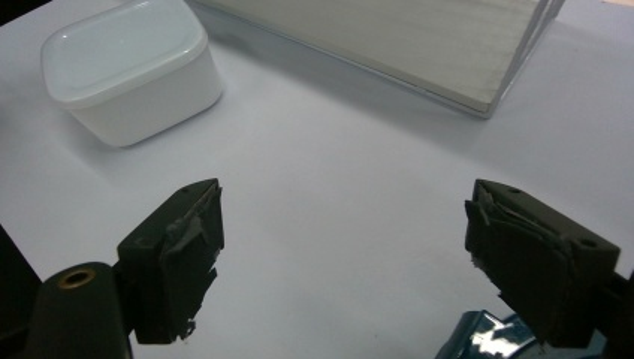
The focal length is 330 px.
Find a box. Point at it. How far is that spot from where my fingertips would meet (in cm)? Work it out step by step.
Where the fingertips would meet: at (342, 198), depth ≈ 11.2 cm
Box: at (129, 68), depth ≈ 24.1 cm
Forward = object depth - fingertip depth = 24.1 - 11.2 = 12.9 cm
Right of the fingertips ≈ -14.9 cm
Down from the fingertips ≈ -8.9 cm
Total distance = √(forward² + right² + down²) = √(12.9² + (-14.9)² + (-8.9)²) = 21.6 cm
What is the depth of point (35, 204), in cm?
26.1
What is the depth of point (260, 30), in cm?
35.5
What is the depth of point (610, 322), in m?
0.061
